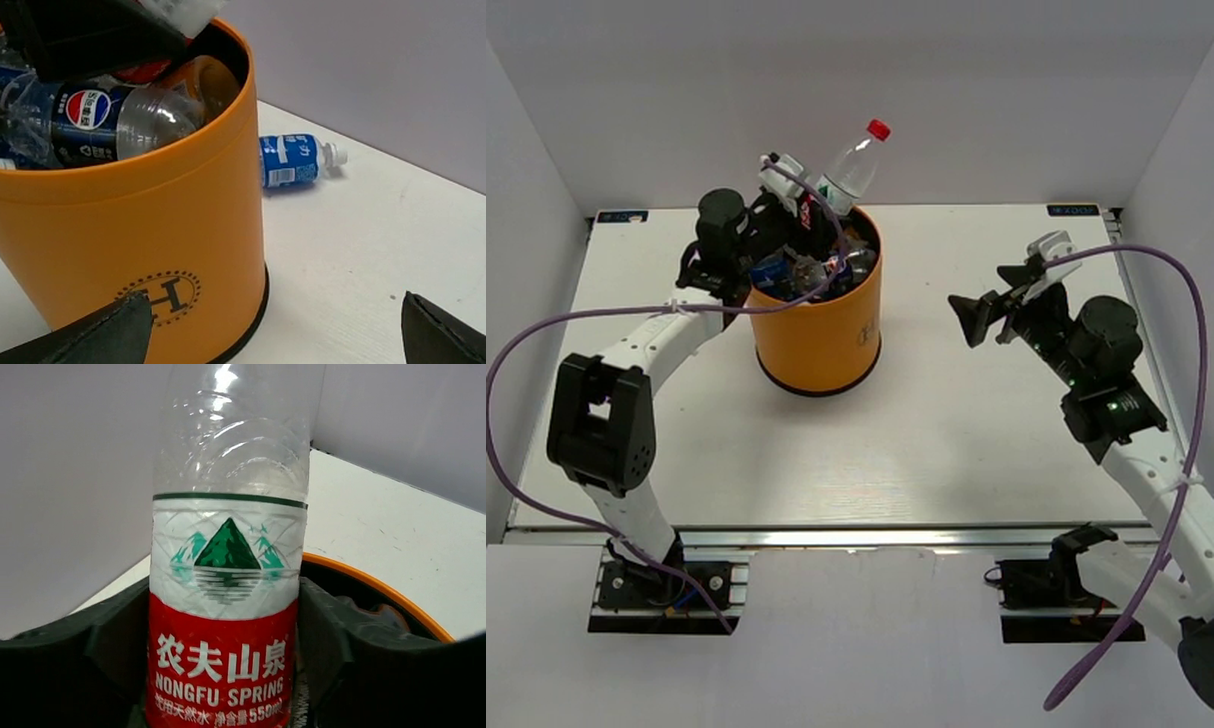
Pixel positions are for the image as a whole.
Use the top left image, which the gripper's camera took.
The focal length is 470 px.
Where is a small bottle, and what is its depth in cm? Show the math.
Location: (297, 159)
Opposite edges: (302, 134), (305, 185)
Apparent size = sqrt((305 - 302)^2 + (185 - 134)^2) = 51 px
Actual size ≈ 6.5 cm
Depth = focal length * actual size / apparent size = 470 * 6.5 / 51 = 59.9 cm
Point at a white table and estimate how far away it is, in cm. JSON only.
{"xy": [390, 270], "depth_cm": 54.0}
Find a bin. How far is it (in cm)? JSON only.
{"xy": [116, 234], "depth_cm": 27.5}
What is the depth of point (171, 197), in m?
0.272
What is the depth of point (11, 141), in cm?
28.6
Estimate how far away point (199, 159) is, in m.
0.269
